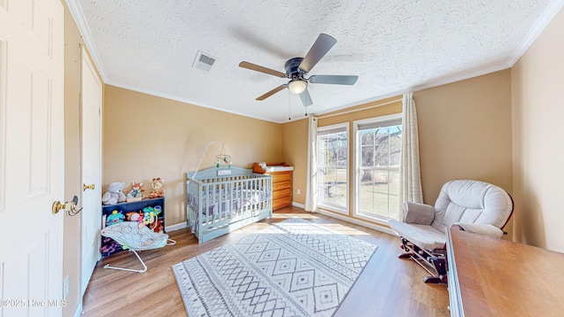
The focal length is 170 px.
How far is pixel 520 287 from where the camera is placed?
0.67 metres

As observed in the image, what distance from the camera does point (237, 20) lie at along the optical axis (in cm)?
130

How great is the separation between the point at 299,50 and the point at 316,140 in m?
2.37

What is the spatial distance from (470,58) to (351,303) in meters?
2.65

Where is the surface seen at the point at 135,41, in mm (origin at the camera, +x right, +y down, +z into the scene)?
(-1292, -1040, 1528)

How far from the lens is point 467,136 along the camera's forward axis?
213 centimetres

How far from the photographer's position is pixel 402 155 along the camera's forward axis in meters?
2.53

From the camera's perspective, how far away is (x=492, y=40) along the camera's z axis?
1505mm

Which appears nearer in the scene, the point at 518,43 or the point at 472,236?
the point at 472,236

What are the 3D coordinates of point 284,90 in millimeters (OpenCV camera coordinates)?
(41, -1011, 2575)

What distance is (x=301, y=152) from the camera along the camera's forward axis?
4157 millimetres

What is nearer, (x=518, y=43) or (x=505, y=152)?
(x=518, y=43)

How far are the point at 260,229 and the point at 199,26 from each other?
2.73 meters

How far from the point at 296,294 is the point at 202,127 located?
9.57 feet

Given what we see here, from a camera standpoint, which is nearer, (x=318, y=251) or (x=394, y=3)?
(x=394, y=3)

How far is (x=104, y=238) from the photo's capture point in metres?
2.12

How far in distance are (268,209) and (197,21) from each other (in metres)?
2.96

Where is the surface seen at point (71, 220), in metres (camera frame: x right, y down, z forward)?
(-1.47, 0.43, 1.20)

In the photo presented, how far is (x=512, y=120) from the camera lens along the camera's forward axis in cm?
186

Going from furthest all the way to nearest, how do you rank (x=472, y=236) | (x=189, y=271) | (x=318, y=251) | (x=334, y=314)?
(x=318, y=251) → (x=189, y=271) → (x=334, y=314) → (x=472, y=236)

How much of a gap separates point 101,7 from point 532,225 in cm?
386

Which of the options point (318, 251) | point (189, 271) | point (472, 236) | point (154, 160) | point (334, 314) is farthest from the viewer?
point (154, 160)

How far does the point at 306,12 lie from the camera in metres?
1.23
